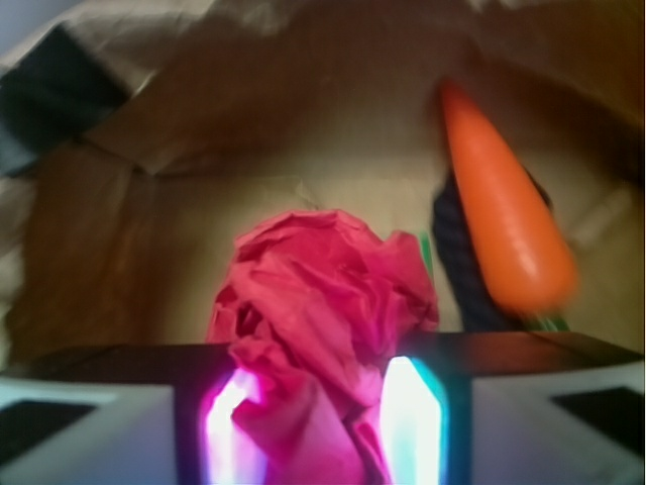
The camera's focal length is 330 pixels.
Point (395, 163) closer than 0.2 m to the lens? Yes.
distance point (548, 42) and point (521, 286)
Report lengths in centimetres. Approximately 7.9 cm.
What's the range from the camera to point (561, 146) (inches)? Approximately 5.3 in.
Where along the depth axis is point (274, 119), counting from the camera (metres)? Approximately 0.146 m.
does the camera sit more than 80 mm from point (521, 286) Yes.
